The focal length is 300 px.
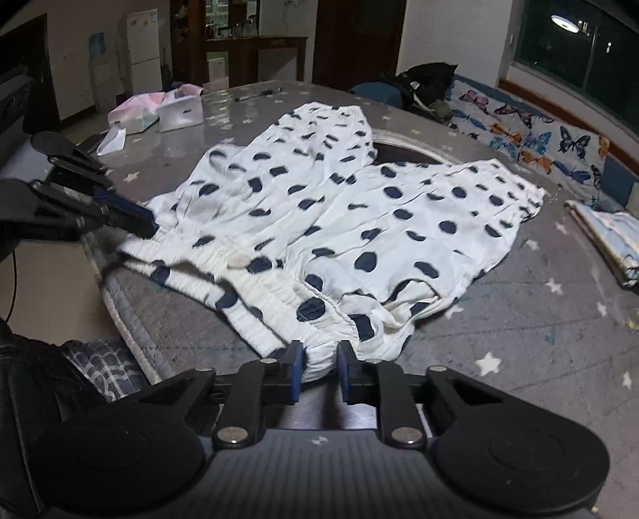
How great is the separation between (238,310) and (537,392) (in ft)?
0.752

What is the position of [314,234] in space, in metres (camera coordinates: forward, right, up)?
(0.251, -0.003, 0.036)

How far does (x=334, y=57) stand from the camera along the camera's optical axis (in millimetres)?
2152

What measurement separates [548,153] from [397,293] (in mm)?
1829

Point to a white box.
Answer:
(180, 111)

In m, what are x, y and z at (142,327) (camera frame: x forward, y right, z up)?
(0.186, -0.127, -0.037)

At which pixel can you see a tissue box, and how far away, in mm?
(133, 114), 423 mm

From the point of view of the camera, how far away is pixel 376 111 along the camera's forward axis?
575 mm

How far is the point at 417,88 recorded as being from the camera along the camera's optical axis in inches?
54.94

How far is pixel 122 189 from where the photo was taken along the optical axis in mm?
307

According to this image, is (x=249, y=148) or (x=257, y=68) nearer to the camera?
(x=249, y=148)

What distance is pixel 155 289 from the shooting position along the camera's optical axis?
0.688 ft

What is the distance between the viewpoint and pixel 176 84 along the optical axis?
11.580ft

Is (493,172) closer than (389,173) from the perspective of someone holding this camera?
No

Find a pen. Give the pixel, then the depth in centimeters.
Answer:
[259,94], 61.1 centimeters

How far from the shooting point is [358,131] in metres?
0.452

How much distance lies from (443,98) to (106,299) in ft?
6.683

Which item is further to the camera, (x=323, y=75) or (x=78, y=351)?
(x=323, y=75)

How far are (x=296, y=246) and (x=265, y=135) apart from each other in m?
0.263

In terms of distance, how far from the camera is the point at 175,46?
318.6 centimetres
